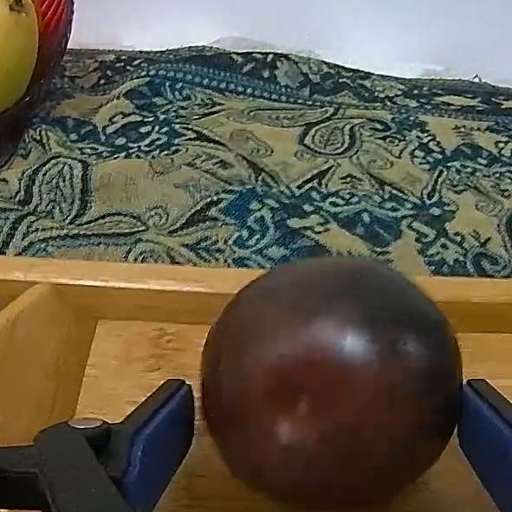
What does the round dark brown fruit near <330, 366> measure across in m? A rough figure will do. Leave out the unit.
0.06

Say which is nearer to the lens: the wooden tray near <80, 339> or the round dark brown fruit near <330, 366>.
round dark brown fruit

